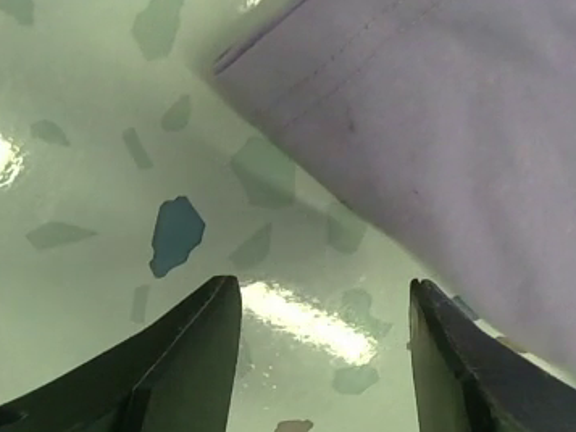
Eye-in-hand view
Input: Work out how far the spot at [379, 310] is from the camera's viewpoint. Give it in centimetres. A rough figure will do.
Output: 18 cm
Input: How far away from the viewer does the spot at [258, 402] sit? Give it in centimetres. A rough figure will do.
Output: 18 cm
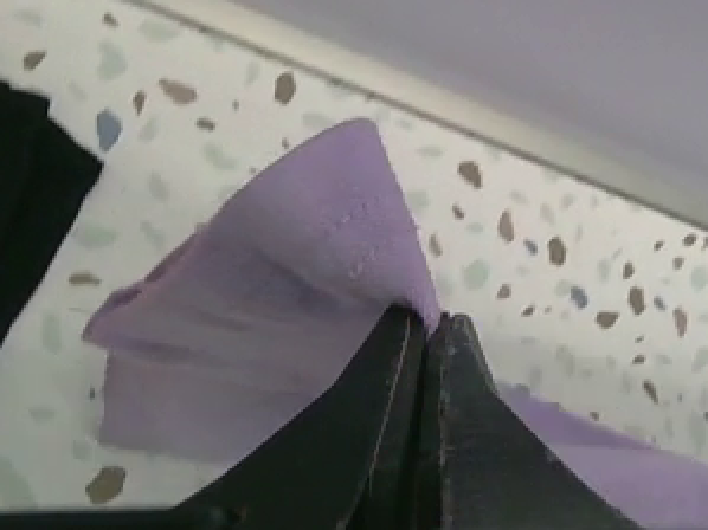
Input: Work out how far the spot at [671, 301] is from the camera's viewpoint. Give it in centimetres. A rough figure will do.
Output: 63 cm
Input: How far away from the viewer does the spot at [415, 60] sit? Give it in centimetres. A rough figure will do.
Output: 56 cm
